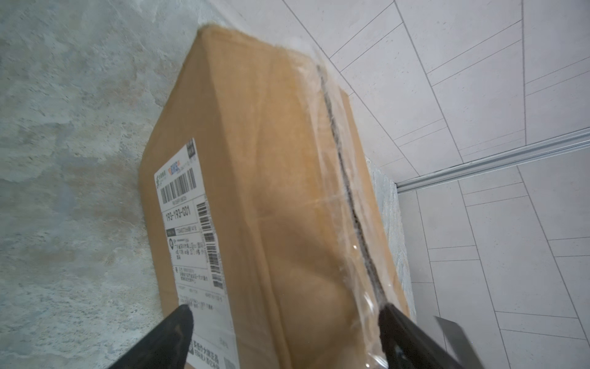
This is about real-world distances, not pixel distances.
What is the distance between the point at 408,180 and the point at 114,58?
2.770 ft

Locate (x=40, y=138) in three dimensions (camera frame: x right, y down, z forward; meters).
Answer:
(-0.184, -0.042, 0.155)

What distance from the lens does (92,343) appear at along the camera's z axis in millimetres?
149

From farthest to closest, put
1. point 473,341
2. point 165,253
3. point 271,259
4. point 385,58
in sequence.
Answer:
point 473,341 > point 385,58 > point 165,253 > point 271,259

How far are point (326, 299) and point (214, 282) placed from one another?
5.4 centimetres

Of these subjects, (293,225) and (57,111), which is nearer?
(293,225)

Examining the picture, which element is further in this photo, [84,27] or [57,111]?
[84,27]

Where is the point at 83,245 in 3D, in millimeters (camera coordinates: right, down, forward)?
(-155, 35, 157)

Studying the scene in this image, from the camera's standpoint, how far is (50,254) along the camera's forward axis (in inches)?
5.70

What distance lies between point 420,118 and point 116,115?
0.60 meters

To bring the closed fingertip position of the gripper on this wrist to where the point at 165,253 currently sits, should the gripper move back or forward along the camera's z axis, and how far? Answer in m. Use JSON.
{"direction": "forward", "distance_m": 0.058}

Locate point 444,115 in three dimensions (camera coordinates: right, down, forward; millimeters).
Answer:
(390, -185, 500)

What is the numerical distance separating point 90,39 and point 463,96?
632mm

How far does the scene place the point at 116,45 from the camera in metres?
0.21

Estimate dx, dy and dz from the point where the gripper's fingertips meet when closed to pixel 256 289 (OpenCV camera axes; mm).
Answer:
(-10, -18, -15)

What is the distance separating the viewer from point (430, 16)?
13.09 inches

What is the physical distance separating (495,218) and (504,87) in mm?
347

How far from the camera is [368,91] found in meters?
0.46

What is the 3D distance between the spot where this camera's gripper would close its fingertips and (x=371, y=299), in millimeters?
45

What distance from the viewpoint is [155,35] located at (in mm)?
238

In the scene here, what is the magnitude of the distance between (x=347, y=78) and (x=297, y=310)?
464 millimetres

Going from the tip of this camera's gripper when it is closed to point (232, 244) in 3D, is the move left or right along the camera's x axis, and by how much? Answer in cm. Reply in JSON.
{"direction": "left", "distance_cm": 2.1}

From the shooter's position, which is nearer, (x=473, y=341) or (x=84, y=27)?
(x=84, y=27)

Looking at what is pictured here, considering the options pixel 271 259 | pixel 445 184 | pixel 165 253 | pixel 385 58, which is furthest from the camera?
pixel 445 184

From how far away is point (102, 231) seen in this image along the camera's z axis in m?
0.17

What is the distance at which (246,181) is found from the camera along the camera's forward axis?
3.18 inches

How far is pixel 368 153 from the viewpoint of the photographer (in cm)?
64.8
